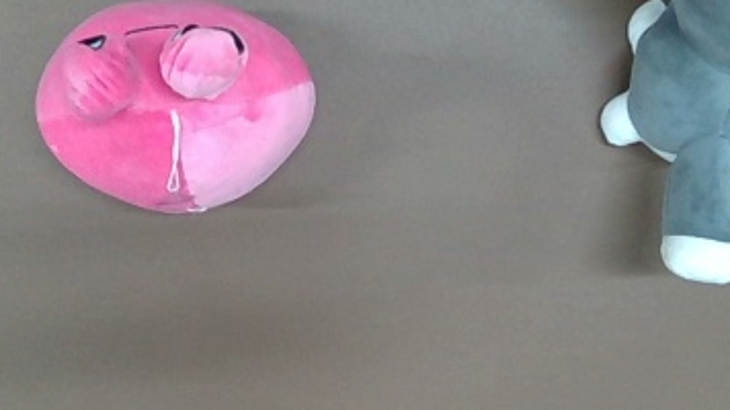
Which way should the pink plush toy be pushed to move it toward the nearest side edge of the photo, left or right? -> Left.
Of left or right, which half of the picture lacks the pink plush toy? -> Right.
